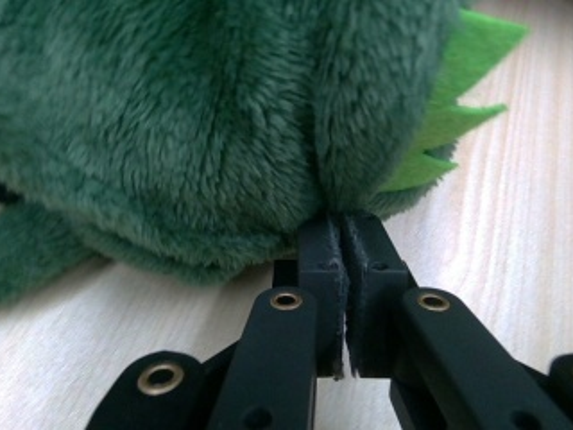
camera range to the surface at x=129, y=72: 8.8 cm
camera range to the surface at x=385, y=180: 8.5 cm
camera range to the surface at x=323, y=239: 8.5 cm
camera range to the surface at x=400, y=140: 7.5 cm
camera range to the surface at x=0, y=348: 10.4 cm
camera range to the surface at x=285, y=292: 7.1 cm
